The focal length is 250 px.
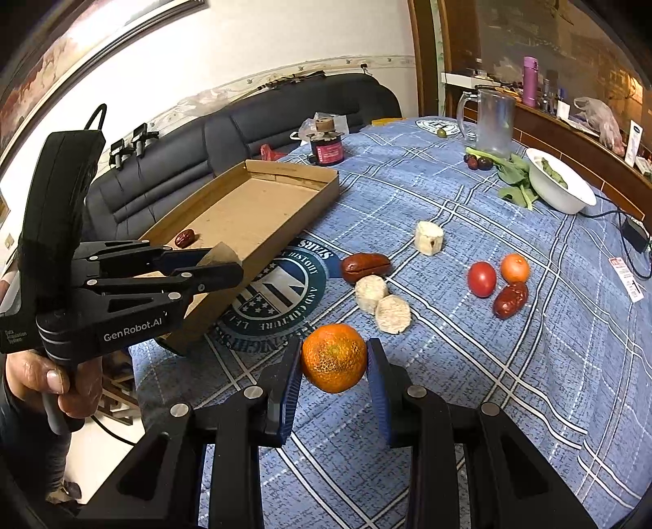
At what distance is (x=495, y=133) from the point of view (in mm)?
346

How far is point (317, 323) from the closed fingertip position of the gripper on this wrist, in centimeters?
9.2

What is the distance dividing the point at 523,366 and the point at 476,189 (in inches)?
10.79

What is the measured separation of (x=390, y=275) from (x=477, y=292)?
87 mm

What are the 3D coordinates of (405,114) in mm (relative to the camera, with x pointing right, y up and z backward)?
(476, 1088, -1334)

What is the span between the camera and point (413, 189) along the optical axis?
1.093 ft

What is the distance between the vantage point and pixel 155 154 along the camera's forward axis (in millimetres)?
878

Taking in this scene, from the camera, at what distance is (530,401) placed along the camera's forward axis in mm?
135

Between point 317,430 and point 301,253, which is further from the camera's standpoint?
point 301,253

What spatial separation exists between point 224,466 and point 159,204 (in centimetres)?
131.8

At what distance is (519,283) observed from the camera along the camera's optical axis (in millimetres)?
186

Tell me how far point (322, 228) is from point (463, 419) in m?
0.273

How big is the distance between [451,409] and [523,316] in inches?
7.24

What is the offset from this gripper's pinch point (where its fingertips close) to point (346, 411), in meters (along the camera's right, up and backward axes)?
(0.009, -0.059, -0.035)

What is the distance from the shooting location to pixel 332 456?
0.142 meters

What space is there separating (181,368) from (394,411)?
21.2 centimetres

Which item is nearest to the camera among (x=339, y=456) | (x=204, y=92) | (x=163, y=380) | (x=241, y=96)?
(x=339, y=456)

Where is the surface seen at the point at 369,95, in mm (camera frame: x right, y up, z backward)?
(200, 1008, -1087)

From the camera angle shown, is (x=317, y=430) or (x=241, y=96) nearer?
(x=317, y=430)

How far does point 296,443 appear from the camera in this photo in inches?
5.92

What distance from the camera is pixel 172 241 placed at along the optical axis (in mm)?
330

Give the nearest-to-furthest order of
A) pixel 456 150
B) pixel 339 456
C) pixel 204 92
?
pixel 339 456 < pixel 456 150 < pixel 204 92

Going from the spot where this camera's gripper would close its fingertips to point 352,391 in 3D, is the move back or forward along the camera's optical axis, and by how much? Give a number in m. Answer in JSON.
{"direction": "forward", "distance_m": 0.045}

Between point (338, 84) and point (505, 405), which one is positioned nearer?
point (505, 405)

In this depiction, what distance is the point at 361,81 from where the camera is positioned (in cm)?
103.9

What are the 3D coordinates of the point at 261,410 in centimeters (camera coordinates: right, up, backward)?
(-2.3, -4.2, -7.0)

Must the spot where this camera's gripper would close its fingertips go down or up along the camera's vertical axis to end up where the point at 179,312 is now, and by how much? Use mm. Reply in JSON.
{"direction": "up", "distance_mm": 20}
